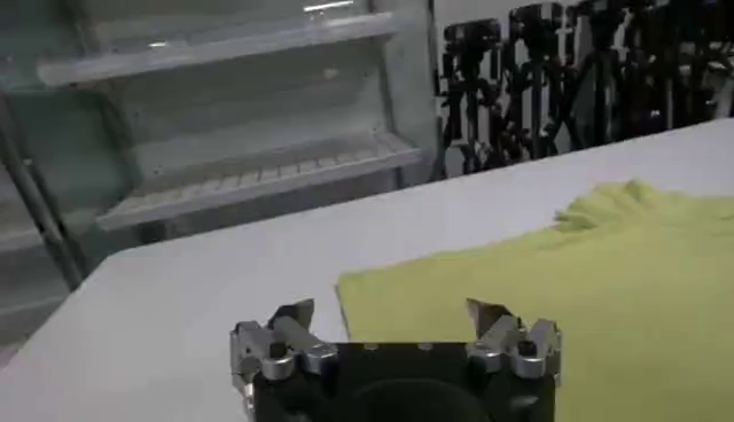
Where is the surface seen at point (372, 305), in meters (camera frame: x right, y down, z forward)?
(0.004, 0.087, 0.368)

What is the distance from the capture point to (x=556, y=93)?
1.395 m

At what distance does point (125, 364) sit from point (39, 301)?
0.848m

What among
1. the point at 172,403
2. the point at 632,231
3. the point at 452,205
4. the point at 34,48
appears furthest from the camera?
the point at 34,48

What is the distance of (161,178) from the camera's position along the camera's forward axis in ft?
4.108

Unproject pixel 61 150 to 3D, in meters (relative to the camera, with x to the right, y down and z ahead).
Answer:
(-0.749, -0.159, 0.917)

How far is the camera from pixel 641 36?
4.420 feet

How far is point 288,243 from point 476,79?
0.937m

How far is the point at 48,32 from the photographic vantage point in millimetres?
992

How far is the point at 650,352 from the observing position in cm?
26.5

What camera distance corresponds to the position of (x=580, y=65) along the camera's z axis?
1.416m

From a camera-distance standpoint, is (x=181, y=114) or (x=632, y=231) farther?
(x=181, y=114)

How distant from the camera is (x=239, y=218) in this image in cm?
138.6

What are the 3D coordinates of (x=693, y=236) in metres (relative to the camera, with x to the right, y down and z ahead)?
(0.338, 0.022, 0.390)

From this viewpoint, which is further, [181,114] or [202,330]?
[181,114]

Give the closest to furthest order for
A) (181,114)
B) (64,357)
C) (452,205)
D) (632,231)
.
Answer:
(64,357), (632,231), (452,205), (181,114)

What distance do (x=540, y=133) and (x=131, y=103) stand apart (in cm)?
141.9

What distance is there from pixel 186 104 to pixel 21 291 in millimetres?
690

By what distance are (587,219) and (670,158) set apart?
0.285 metres

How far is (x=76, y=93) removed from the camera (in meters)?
1.052

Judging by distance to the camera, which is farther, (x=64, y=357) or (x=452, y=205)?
(x=452, y=205)

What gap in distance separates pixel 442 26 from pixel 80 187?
4.526ft

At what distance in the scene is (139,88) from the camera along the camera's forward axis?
120.5cm
